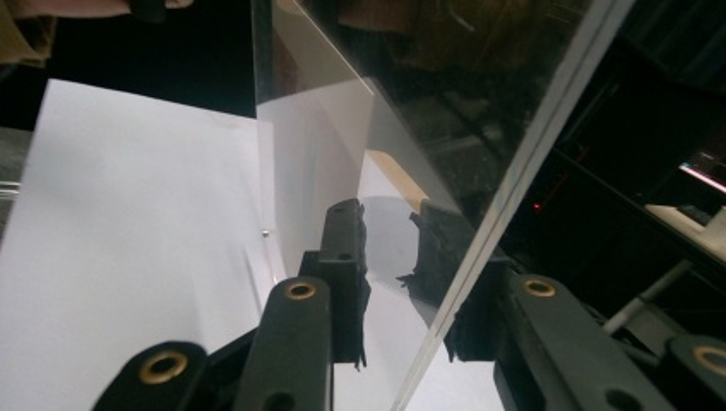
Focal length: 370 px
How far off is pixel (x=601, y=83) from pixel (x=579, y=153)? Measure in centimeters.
34.8 cm

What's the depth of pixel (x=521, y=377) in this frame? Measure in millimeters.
69 mm

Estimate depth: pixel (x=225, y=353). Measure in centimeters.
6.4 cm

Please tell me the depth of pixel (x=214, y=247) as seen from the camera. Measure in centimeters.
37.6 cm

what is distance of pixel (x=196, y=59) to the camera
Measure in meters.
0.857 m

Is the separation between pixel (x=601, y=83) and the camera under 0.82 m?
no

